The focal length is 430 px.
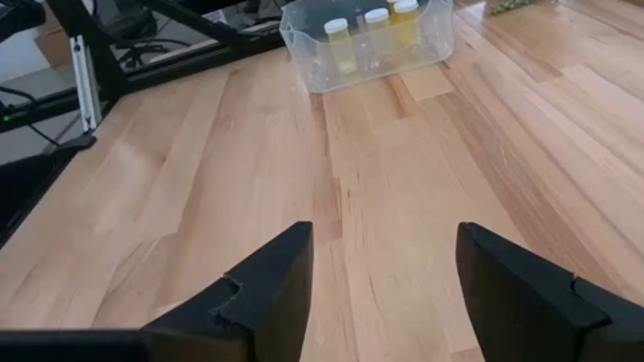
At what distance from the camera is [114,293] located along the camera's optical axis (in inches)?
13.39

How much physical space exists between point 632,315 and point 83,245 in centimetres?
43.5

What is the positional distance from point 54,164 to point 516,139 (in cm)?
56.8

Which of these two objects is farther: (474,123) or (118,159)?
(118,159)

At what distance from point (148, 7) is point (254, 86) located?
0.223m

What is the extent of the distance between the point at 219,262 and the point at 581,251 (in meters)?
0.244

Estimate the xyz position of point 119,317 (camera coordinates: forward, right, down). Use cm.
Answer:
(31.7, -14.2, 9.6)

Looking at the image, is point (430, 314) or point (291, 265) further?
point (430, 314)

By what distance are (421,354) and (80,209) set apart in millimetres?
390

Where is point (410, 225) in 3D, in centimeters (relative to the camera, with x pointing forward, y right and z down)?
(30.1, 6.3, 3.1)

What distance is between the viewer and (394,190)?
1.100ft

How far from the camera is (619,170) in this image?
0.280m

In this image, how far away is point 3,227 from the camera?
0.472 meters

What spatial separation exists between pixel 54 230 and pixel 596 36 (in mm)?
592

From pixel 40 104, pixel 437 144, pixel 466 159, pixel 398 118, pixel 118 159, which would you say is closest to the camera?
pixel 466 159

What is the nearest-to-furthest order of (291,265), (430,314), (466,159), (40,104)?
1. (291,265)
2. (430,314)
3. (466,159)
4. (40,104)

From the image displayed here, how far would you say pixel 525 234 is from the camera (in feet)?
0.863

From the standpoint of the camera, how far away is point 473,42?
20.16 inches

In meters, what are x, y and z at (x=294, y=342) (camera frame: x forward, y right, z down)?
(0.085, -0.005, 0.031)

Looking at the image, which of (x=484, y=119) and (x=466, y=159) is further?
(x=484, y=119)

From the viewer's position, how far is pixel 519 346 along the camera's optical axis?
0.247 ft

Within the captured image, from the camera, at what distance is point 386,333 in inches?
9.47

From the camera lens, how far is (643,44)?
0.393 meters
